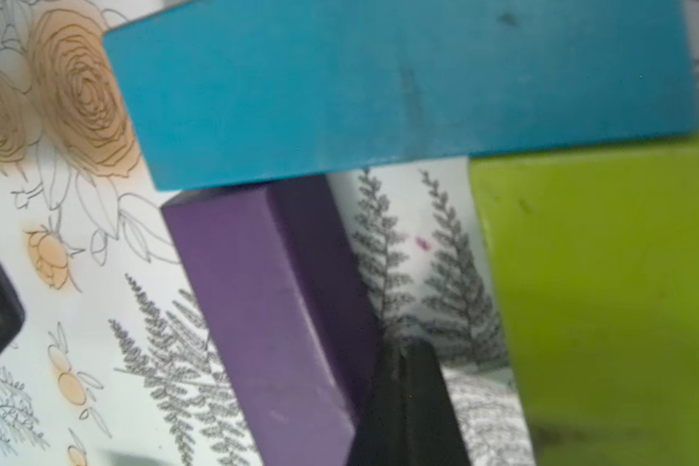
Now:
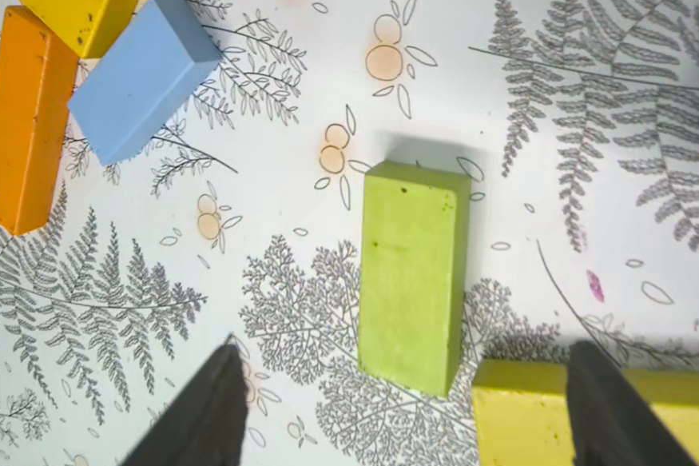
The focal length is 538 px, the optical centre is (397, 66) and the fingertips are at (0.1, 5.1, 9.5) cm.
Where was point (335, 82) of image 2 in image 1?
[53, 409]
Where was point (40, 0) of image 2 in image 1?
out of view
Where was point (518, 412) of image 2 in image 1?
out of view
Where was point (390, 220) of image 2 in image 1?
out of view
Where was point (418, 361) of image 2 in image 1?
out of view
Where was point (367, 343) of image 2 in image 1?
out of view
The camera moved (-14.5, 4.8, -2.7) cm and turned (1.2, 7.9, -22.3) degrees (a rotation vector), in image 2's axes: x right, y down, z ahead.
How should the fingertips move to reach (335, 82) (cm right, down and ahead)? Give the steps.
Match in image 1: (53, 409)
Lens distortion: small
With the camera's turn undone = (53, 409) rotated by (-1.2, -7.9, 22.3) degrees = (-194, 275)
Parallax in x = -194 - 335 = -529 px
Pixels from centre = -194 - 397 = -591 px
Depth = (focal length * move right - pixels from centre * move ahead) / parallax = (538 * (-14.5) - (-591) * (-2.7)) / (-529) = (-7801 - 1595.7) / (-529) = -9396.7 / (-529) = 17.8 cm
Right of the camera = (x - centre x) * depth / focal length = (335 - 397) * 17.8 / 538 = -2.1 cm
Down from the camera = (y - centre y) * depth / focal length = (82 - 66) * 17.8 / 538 = 0.5 cm
From the fingertips = (right, down, depth) - fingertips = (-2.1, 0.5, 17.8) - (0.1, 5.1, 9.5) = (-2.2, -4.6, 8.3) cm
Would the fingertips close on that exact spot? no
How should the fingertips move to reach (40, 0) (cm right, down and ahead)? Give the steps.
Match in image 1: out of view, so can't triangulate
Depth by eye ≈ 20.9 cm
Right of the camera ≈ -13.9 cm
Down from the camera ≈ -2.4 cm
From the fingertips = (right, down, depth) - fingertips = (-13.9, -2.4, 20.9) - (0.1, 5.1, 9.5) = (-14.0, -7.5, 11.4) cm
Would the fingertips close on that exact spot? no
